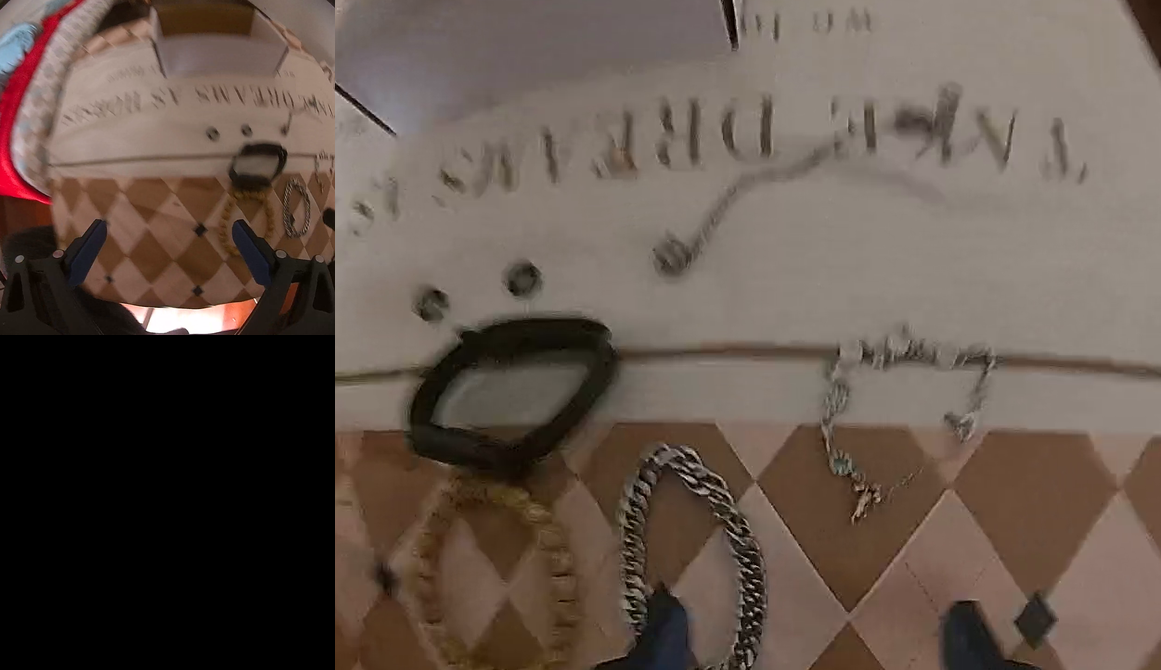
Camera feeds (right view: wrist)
the depth at the spot at <438, 140> in inches?
Answer:
9.3
how far apart the spot at <1054, 419> and the spot at <534, 278>
I need it in inches.
Answer:
7.4
Which is the far one, the spot at <534, 278> or the spot at <863, 598>?
Answer:
spot at <534, 278>
Tell me how far into the scene the spot at <501, 304> sits, measured from the camera. I need it in inches.
Answer:
8.1
the depth at the spot at <1054, 419> in inches?
Answer:
6.5
The spot at <1003, 440> nearer to the lens than the spot at <1110, 27>? Write 1 for yes and 0 for no.
Answer:
1
How far is the spot at <1110, 27> to the spot at <501, 304> in inches?
Answer:
11.6
